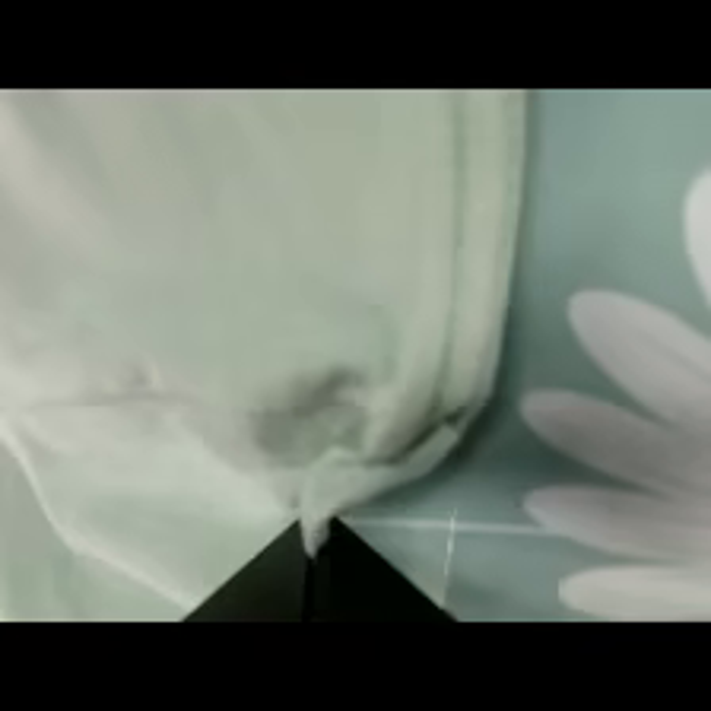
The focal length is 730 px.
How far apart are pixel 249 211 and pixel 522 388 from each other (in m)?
0.062

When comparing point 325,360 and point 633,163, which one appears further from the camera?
point 325,360

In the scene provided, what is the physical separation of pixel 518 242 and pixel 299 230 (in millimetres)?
41

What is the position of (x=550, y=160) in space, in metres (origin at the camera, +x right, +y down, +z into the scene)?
(0.036, -0.035, 0.109)

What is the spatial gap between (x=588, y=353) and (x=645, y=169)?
0.033 meters

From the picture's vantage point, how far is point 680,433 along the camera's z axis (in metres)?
0.126

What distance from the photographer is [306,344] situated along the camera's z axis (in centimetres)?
15.1

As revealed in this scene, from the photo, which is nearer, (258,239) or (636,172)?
(636,172)

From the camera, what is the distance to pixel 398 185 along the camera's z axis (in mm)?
122

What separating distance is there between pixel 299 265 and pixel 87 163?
0.168ft

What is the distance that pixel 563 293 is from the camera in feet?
0.395

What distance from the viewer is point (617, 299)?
4.58 inches

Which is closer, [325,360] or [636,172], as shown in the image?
[636,172]

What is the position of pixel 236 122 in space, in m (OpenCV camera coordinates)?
(-0.013, -0.048, 0.129)

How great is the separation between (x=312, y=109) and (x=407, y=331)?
43 millimetres

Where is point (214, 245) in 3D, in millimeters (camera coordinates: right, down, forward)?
(-19, -31, 149)

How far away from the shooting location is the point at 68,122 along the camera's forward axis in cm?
14.8

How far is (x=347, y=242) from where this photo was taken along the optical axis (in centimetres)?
13.4

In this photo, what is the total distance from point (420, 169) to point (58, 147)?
80 mm

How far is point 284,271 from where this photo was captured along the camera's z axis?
0.145m

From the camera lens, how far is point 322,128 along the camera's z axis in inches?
4.82
